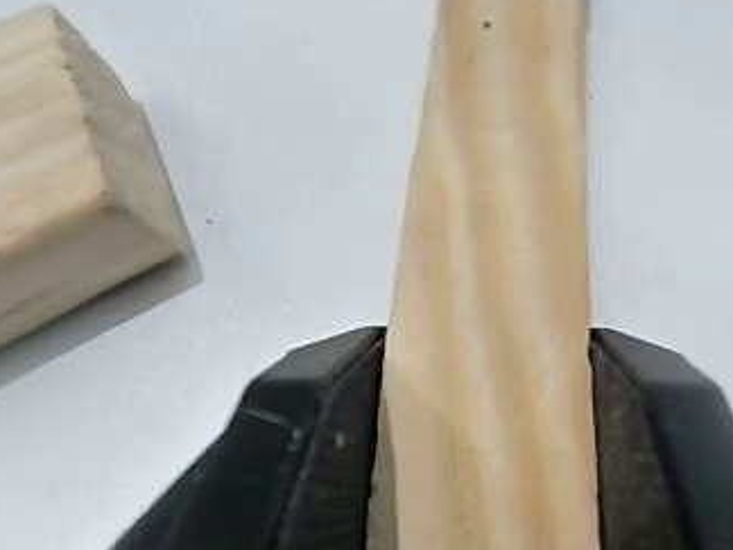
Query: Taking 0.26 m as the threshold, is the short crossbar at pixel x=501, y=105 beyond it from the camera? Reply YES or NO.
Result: NO
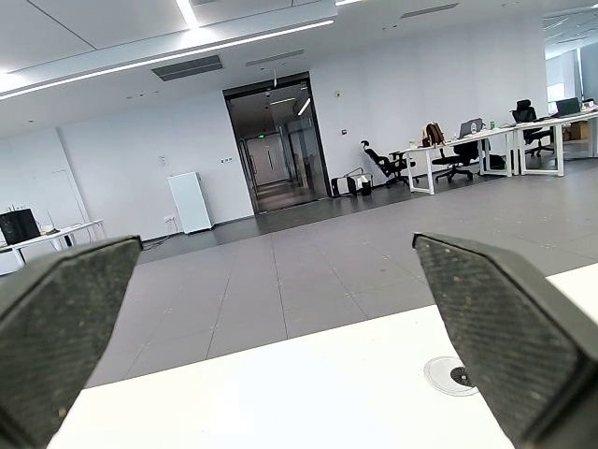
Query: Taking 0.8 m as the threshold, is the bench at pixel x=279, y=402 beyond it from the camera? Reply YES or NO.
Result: NO
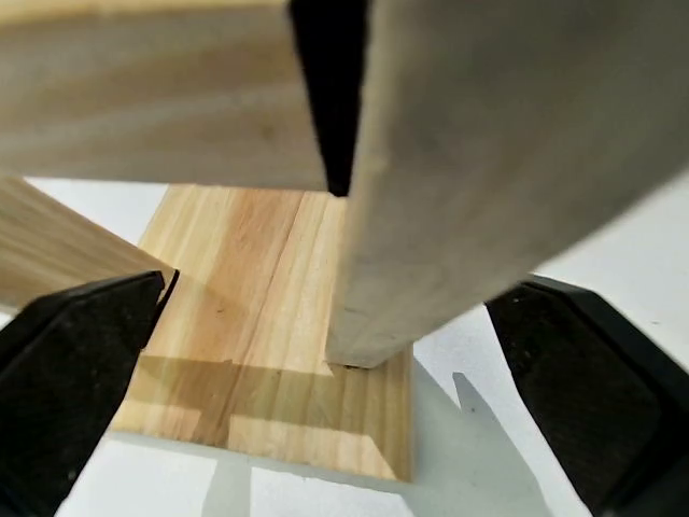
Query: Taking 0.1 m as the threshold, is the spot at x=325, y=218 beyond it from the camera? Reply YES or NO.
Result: YES
